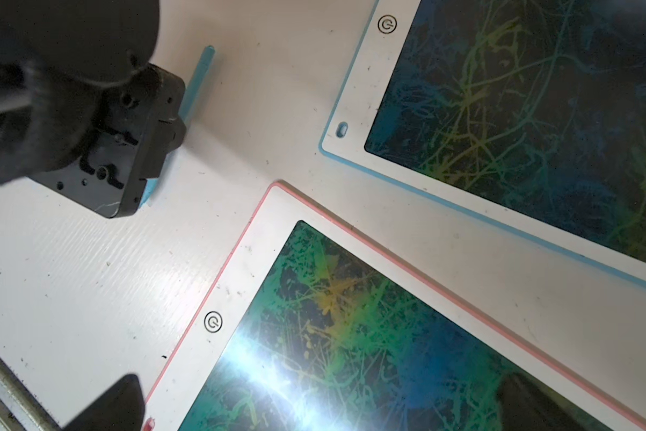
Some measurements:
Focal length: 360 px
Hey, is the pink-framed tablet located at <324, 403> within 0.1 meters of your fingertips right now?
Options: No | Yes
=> No
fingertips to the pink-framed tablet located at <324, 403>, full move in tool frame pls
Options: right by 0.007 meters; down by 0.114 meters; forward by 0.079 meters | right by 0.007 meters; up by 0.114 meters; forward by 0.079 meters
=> right by 0.007 meters; down by 0.114 meters; forward by 0.079 meters
